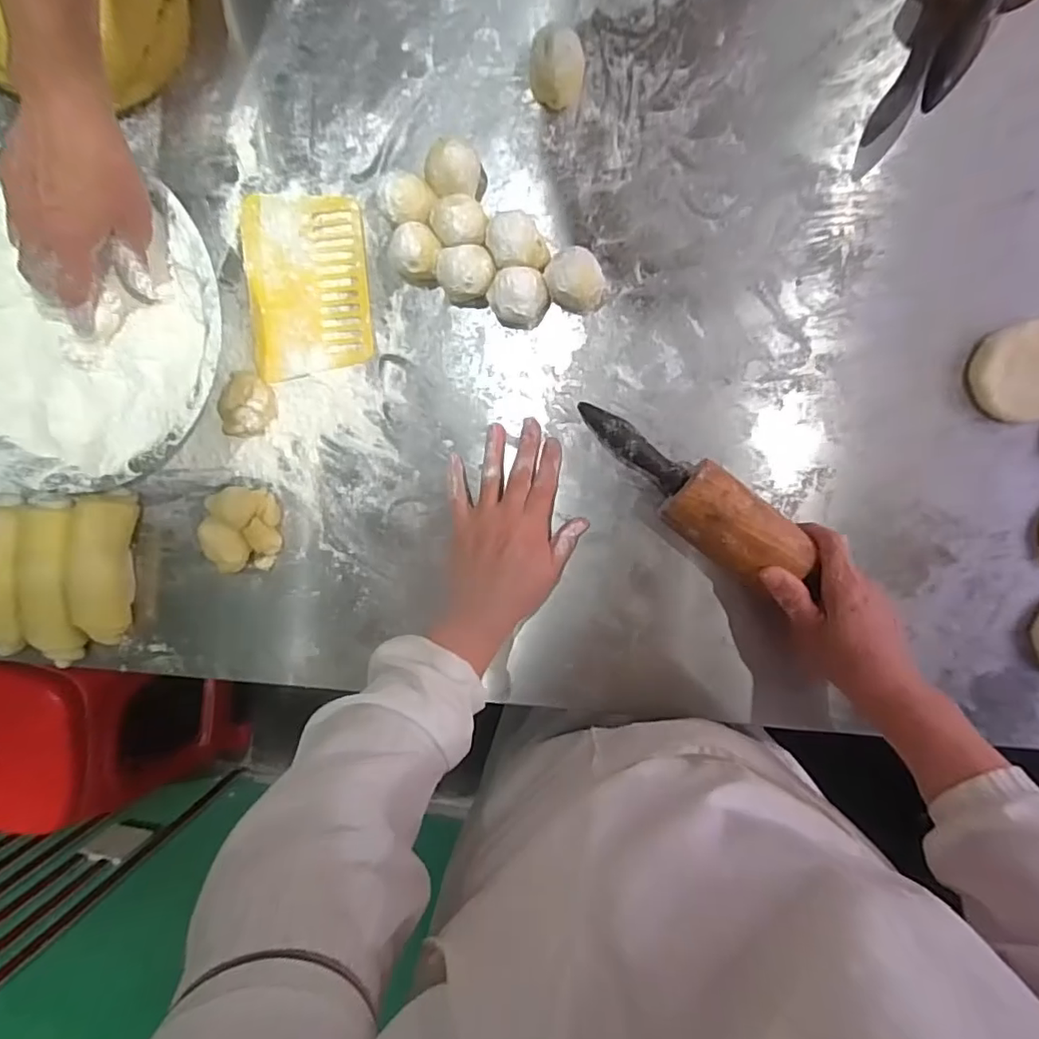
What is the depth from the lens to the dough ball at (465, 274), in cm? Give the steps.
Edge pixels: (464, 244), (464, 305)
Actual size across the view ≈ 5.3 cm
Size in the image = 305 - 244 = 61 px
Focal length ≈ 590 px
Distance = focal length * actual size / size in the image = 590 * 5.3 / 61 = 51.3 cm
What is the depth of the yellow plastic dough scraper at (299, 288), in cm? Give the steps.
Edge pixels: (297, 195), (316, 373)
Actual size across the view ≈ 16.6 cm
Size in the image = sqrt((316 - 297)^2 + (373 - 195)^2) = 179 px
Distance = focal length * actual size / size in the image = 590 * 16.6 / 179 = 54.7 cm
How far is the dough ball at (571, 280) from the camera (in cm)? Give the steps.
Edge pixels: (576, 245), (576, 314)
Actual size across the view ≈ 5.9 cm
Size in the image = 314 - 245 = 69 px
Distance = focal length * actual size / size in the image = 590 * 5.9 / 69 = 50.4 cm
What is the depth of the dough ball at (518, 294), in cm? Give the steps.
Edge pixels: (486, 298), (549, 298)
Actual size across the view ≈ 5.5 cm
Size in the image = 549 - 486 = 63 px
Distance = focal length * actual size / size in the image = 590 * 5.5 / 63 = 51.5 cm
